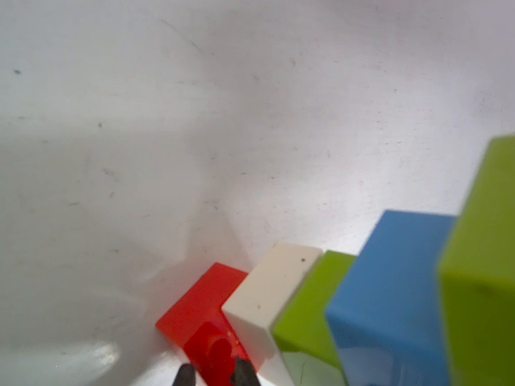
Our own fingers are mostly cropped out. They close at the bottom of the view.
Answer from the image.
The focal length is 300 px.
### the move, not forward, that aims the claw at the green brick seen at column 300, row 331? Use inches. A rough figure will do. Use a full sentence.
Relative to where the gripper currently aims, the green brick seen at column 300, row 331 lies 1 in to the right and 1 in up.

